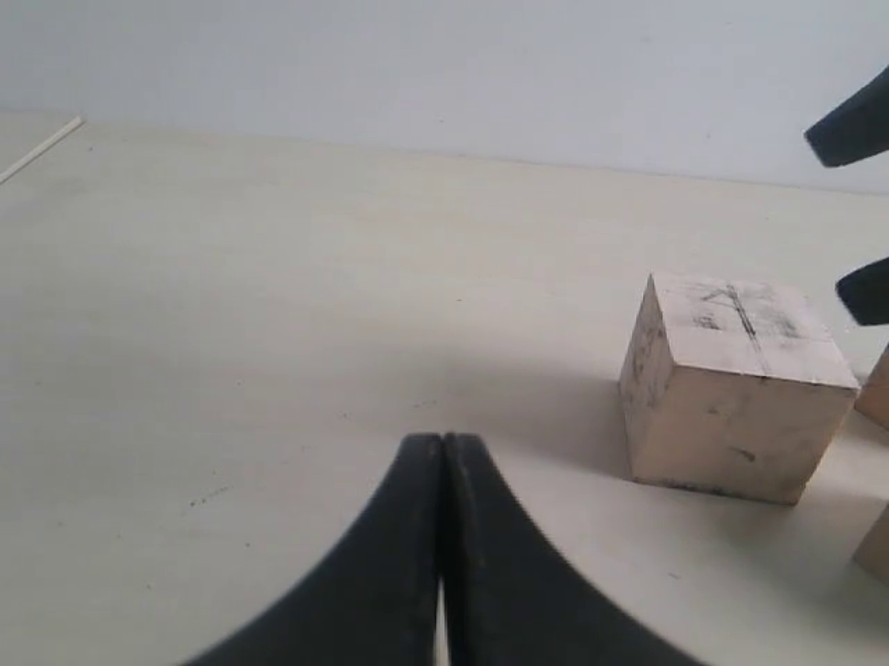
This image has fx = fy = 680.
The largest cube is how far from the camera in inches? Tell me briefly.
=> The camera is separated from the largest cube by 11.8 in.
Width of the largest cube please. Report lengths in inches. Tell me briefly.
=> Side to side, the width of the largest cube is about 4.3 in.
